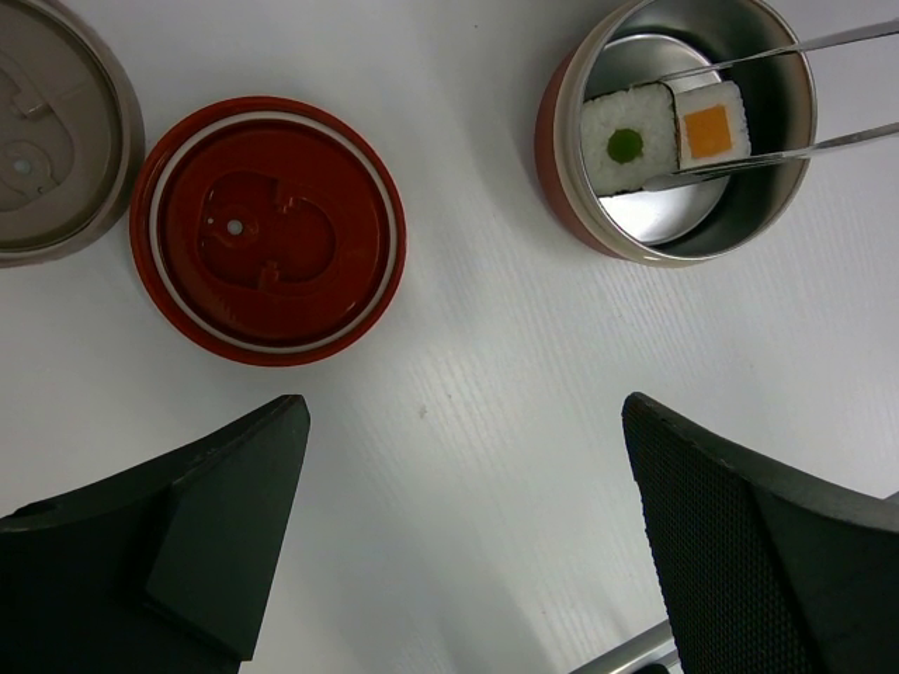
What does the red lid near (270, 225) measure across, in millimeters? Approximately 118 mm.
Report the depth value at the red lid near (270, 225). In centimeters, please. Approximately 24.9 cm.
